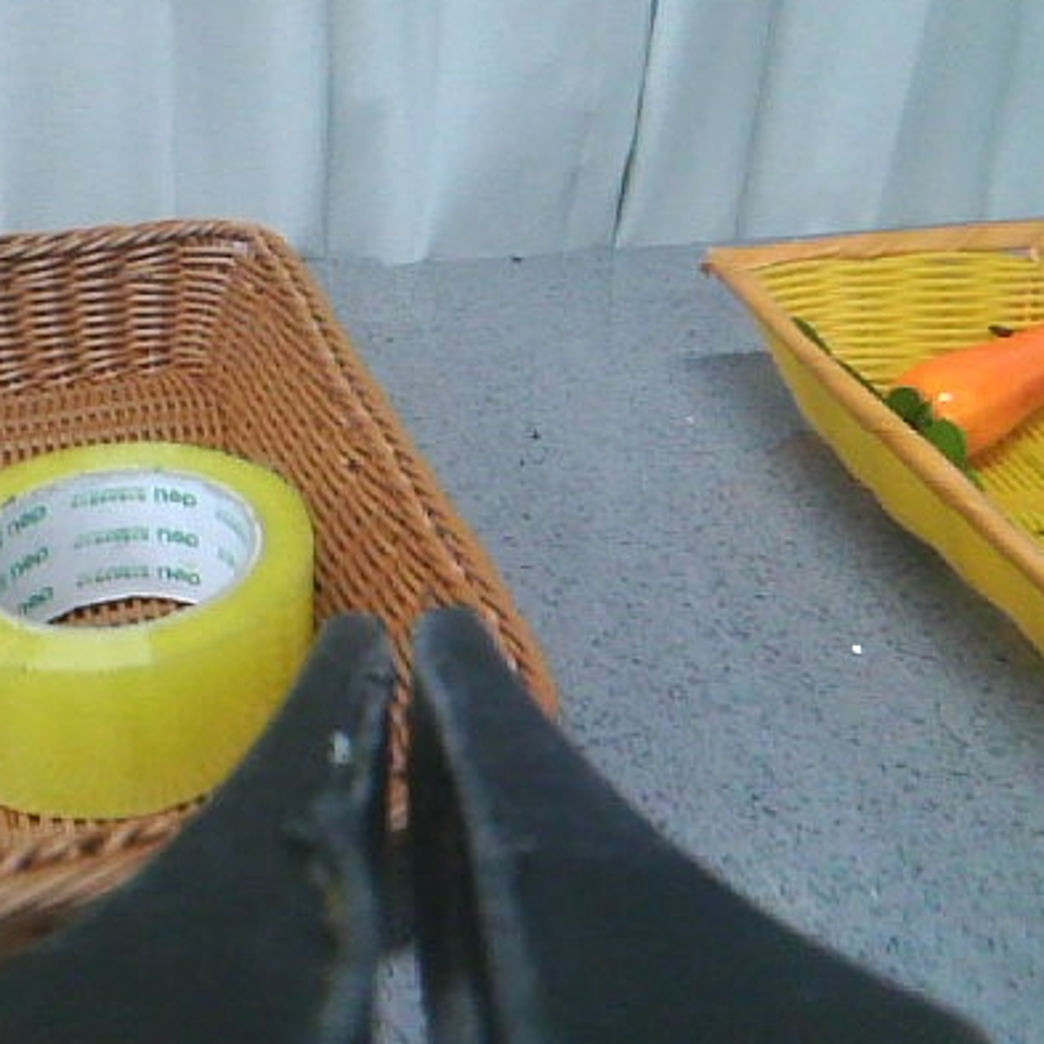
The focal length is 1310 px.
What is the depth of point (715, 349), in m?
0.623
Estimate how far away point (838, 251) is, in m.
0.563
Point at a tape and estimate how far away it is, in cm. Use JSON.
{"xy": [65, 721], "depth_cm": 32.0}
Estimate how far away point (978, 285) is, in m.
0.572
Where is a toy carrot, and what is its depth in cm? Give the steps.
Pixel: (981, 389)
Edge pixels: (994, 339), (1022, 423)
Span in the image = sqrt((1022 - 994)**2 + (423 - 339)**2) = 89 px
Real span ~ 3.7 cm
Distance from the camera = focal length * real span / span in the image = 1310 * 3.7 / 89 = 54.5 cm
